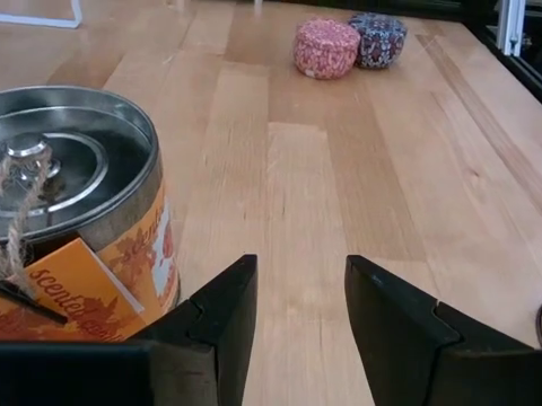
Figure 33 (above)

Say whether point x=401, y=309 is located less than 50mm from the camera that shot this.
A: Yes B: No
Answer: B
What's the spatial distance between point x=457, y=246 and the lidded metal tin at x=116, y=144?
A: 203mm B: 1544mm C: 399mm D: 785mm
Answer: A
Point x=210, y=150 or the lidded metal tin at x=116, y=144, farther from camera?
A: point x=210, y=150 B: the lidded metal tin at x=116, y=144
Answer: A
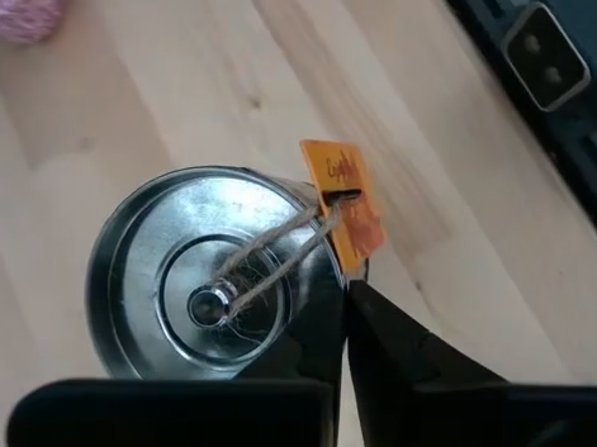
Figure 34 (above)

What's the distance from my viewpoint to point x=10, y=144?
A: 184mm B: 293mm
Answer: B
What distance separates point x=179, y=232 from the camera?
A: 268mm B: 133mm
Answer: B
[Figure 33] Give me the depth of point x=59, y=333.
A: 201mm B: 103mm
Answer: B
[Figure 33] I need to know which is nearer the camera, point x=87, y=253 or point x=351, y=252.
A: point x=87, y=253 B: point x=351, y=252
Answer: A
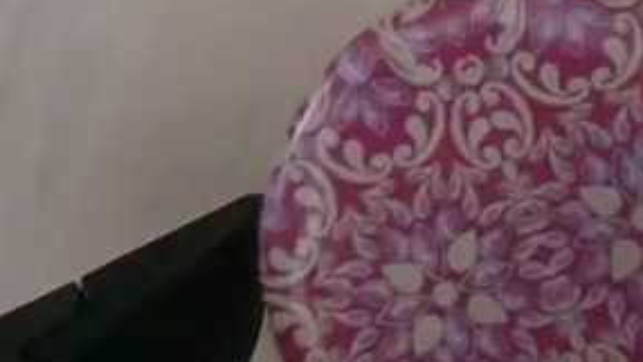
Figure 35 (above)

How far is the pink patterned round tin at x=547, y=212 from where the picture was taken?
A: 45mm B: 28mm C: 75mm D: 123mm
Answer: C
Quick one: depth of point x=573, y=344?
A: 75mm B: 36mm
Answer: A
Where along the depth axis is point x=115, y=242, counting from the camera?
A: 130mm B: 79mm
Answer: A
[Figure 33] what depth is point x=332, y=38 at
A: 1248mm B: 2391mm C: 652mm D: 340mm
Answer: D
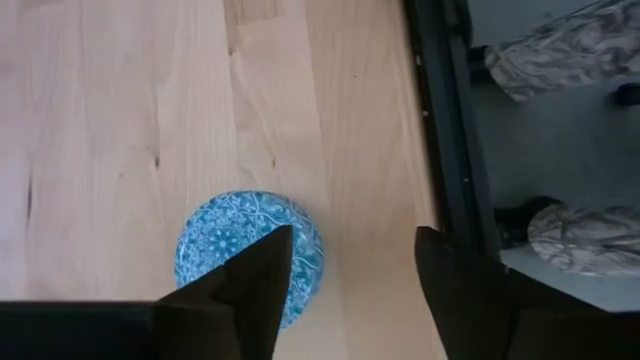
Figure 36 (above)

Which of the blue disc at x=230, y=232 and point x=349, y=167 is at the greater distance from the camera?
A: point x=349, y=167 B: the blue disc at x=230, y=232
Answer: A
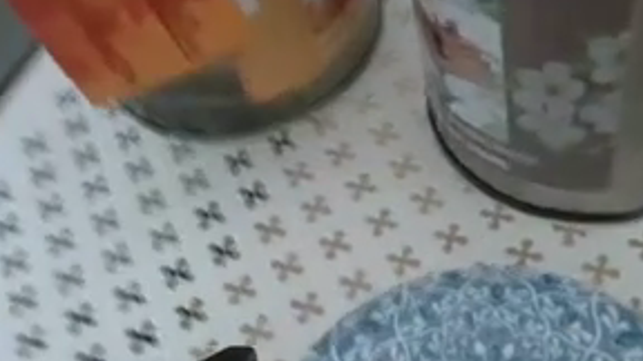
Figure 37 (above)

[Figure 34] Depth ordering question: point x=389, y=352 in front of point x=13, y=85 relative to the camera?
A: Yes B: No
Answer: A
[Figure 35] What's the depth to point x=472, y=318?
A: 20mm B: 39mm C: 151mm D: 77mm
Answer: D
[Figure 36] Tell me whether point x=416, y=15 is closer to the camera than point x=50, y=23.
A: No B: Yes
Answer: B
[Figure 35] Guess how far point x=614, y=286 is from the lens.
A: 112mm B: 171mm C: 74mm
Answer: C
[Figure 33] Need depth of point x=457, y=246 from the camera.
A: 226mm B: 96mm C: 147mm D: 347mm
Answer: A
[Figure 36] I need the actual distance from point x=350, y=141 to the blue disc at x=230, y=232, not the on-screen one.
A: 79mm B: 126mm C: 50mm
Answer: A
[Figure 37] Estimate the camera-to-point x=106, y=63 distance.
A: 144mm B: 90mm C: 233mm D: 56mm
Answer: A
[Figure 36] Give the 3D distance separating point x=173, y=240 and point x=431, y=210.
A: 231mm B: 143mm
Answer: B
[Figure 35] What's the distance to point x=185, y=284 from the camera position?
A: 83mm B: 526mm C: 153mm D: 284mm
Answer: A
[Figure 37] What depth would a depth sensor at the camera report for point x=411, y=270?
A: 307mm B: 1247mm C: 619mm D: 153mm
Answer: D
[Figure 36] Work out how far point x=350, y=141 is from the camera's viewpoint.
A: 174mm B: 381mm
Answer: A
